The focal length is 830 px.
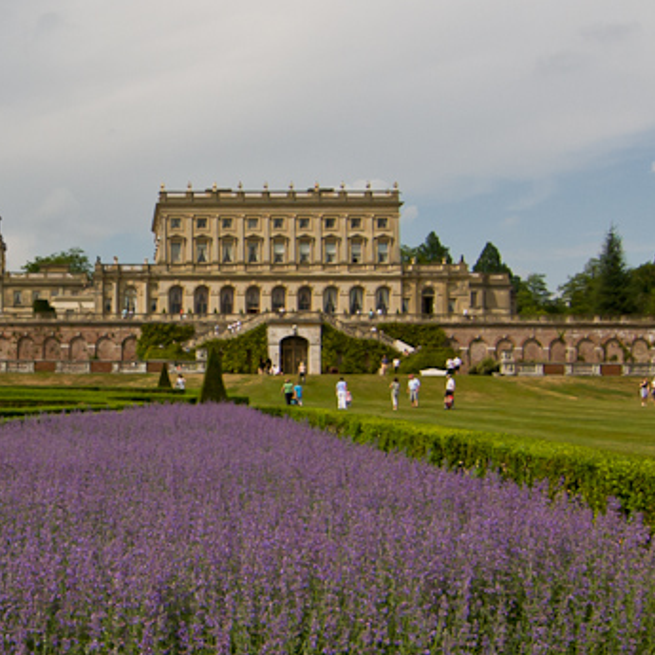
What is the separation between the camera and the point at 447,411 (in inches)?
1175

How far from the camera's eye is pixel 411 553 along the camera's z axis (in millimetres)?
5263

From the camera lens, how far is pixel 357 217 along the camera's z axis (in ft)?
262

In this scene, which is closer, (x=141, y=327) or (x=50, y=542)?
(x=50, y=542)

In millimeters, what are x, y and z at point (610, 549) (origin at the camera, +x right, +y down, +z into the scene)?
(1971, 1557, 5929)

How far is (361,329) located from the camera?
59.4 metres

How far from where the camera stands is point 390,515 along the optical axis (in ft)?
21.6

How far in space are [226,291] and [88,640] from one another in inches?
2727

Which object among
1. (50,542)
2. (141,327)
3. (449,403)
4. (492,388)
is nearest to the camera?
(50,542)

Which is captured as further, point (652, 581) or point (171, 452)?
point (171, 452)

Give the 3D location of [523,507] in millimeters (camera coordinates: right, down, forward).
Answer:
(1638, 1522, 7095)

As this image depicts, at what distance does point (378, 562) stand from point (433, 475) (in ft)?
12.3

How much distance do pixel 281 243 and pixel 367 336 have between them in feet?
78.2

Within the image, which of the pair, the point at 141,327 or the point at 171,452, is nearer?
the point at 171,452

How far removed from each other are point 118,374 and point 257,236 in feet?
104

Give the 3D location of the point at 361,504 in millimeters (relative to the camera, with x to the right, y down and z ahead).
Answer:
(282, 1489, 7012)

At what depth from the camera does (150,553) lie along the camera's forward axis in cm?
484

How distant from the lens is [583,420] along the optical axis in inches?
978

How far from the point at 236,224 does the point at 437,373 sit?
114 feet

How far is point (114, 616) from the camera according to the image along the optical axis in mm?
3936

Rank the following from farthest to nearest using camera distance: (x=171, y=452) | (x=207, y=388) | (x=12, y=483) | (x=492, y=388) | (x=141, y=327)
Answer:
(x=141, y=327) → (x=492, y=388) → (x=207, y=388) → (x=171, y=452) → (x=12, y=483)

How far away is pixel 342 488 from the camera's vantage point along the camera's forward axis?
7.85m

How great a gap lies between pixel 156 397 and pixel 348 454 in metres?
15.9
